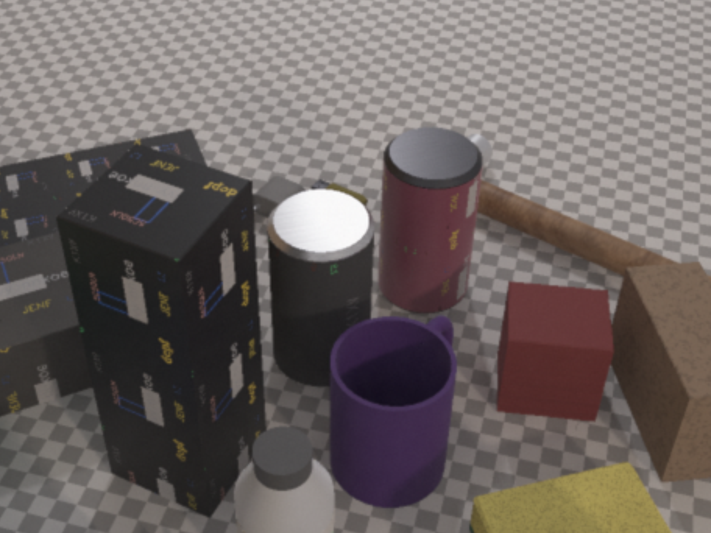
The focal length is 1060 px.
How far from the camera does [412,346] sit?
645 millimetres

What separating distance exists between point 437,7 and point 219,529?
25.44 inches

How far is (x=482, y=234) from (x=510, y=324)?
0.178 m

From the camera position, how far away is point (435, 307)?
29.80 inches

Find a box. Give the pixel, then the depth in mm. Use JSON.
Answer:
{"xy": [685, 373], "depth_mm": 622}

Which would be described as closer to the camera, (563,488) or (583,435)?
(563,488)

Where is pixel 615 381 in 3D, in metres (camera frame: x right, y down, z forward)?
(0.174, 0.077, 0.723)

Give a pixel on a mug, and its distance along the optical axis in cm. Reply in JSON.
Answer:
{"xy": [392, 438], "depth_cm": 59.9}

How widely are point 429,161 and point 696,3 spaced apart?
0.547 metres

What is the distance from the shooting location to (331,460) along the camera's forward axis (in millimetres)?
658

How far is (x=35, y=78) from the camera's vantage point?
38.64 inches

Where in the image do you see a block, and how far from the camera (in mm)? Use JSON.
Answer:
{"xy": [554, 351], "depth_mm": 656}

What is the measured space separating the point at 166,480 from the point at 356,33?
56.3 cm

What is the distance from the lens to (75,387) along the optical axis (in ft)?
2.297

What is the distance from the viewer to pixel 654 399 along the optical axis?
661 mm

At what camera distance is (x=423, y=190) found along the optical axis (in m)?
0.685

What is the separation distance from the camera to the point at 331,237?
639mm

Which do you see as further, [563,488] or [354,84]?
[354,84]

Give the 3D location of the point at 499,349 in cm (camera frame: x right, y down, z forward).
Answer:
(9.7, 5.6, 72.0)
